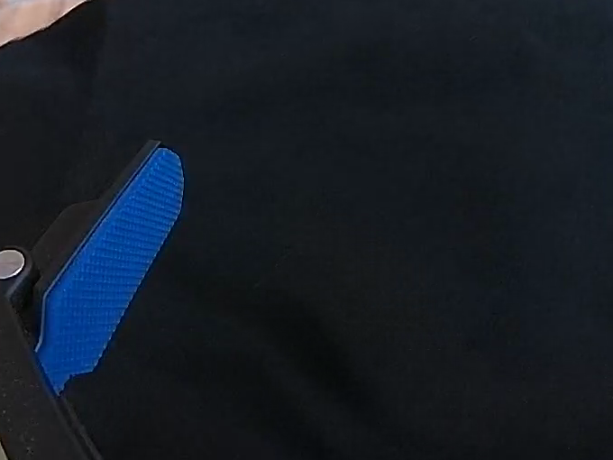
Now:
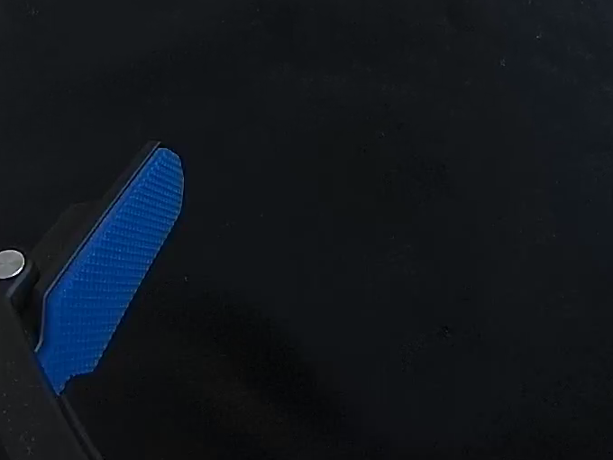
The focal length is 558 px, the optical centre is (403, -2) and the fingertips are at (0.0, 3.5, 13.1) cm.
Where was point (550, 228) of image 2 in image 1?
[582, 260]
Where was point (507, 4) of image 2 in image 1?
[562, 57]
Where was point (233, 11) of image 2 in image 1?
[314, 59]
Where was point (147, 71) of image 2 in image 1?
[238, 108]
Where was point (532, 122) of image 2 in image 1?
[575, 166]
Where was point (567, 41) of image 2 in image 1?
out of view
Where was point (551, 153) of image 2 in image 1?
[590, 194]
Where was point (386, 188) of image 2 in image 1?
[438, 216]
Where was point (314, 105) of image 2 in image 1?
[380, 142]
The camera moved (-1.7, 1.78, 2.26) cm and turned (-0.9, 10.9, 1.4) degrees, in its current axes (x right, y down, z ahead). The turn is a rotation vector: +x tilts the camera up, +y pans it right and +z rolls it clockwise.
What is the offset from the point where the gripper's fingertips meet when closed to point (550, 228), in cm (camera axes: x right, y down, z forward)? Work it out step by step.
Same point in image 1: (582, 260)
Lens distortion: too large to triangulate
Depth by eye ≈ 16.1 cm
Right of the camera ≈ 4.7 cm
Down from the camera ≈ 7.3 cm
Offset = (right, down, depth) - fingertips = (4.7, 7.3, 16.1) - (0.0, 3.5, 13.1) = (4.7, 3.8, 3.0) cm
Between the fingers? no
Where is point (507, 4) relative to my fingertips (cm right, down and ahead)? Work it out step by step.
Same point in image 1: (562, 57)
Lens distortion: too large to triangulate
Depth by eye ≈ 21.1 cm
Right of the camera = (x - centre x) * depth / focal length = (507 - 403) * 21.1 / 558 = 3.9 cm
Down from the camera = (y - centre y) * depth / focal length = (4 - (-2)) * 21.1 / 558 = 0.2 cm
Offset = (right, down, depth) - fingertips = (3.9, 0.2, 21.1) - (0.0, 3.5, 13.1) = (3.9, -3.3, 8.0) cm
Between the fingers? no
